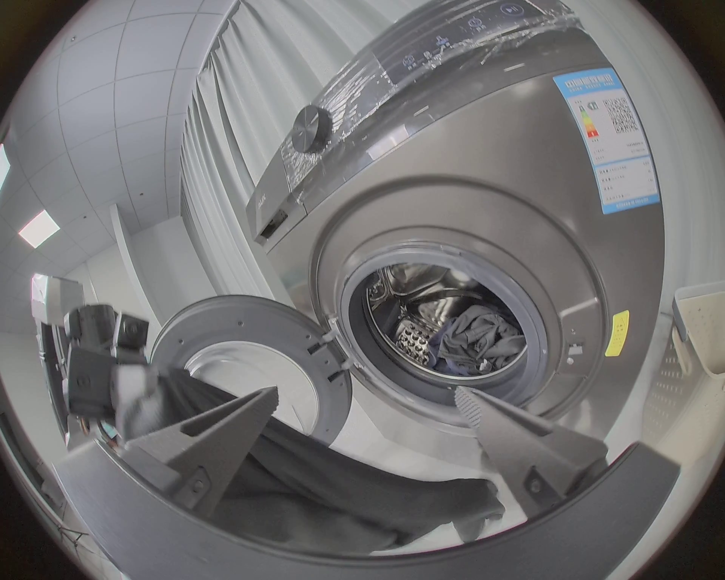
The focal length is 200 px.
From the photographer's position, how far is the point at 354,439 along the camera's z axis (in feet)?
2.14

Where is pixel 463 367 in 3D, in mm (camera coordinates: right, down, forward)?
(224, 174, 393)

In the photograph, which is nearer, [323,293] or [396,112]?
[396,112]

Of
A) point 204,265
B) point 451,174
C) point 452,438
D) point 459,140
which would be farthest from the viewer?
point 204,265

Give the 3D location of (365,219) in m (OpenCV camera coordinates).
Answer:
(0.003, -0.087, 0.235)

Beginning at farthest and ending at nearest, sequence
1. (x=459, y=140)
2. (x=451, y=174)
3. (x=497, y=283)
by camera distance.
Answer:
(x=497, y=283)
(x=451, y=174)
(x=459, y=140)

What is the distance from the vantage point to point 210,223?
56.23 inches

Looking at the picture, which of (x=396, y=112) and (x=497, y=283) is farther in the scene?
(x=497, y=283)

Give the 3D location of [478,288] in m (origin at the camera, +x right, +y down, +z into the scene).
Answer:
(0.296, -0.003, 0.462)

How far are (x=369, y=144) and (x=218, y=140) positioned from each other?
165.6cm

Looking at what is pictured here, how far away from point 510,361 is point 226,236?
179.1 centimetres

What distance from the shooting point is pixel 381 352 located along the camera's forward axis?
1.372ft

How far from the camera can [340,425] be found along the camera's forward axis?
40.4 cm

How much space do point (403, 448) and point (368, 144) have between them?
78.7 centimetres

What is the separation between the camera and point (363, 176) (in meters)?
0.20

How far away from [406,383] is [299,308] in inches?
11.47

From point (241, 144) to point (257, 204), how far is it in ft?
3.75

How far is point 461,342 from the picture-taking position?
427mm

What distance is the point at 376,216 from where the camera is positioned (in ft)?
0.74

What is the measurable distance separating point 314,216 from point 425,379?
1.279 feet

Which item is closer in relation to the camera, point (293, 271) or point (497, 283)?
point (497, 283)

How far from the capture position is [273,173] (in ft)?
0.91

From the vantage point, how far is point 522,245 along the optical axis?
0.14 metres
